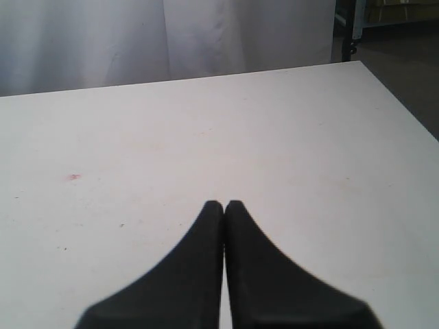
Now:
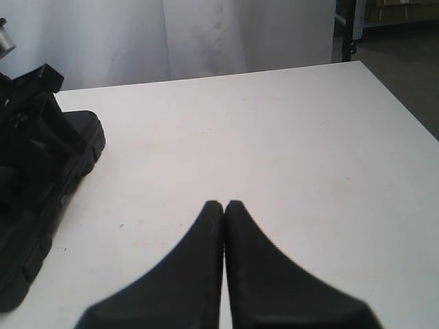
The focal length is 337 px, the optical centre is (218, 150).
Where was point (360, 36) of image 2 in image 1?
[360, 36]
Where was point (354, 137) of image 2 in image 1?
[354, 137]
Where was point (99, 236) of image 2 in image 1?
[99, 235]
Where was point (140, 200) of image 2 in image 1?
[140, 200]
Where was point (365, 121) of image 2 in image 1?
[365, 121]
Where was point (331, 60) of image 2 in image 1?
[331, 60]
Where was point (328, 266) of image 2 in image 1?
[328, 265]
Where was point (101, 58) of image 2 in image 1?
[100, 58]
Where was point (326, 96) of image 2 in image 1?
[326, 96]
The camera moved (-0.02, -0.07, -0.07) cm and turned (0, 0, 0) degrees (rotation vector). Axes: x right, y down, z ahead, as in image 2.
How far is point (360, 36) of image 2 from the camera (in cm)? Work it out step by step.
Match in image 1: (360, 36)
Lens distortion: small
Corrected for the turn = (360, 36) rotated by (0, 0, 0) degrees = (360, 36)
Shift in x = 360 - 360 = 0 px, too small to triangulate
Depth by eye ≈ 255.8 cm
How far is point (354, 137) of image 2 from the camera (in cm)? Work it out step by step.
Match in image 1: (354, 137)
Lens distortion: small
Corrected for the turn = (354, 137) rotated by (0, 0, 0) degrees = (354, 137)
Shift in x = 354 - 354 = 0 px, too small to triangulate
Depth by eye ≈ 45.6 cm
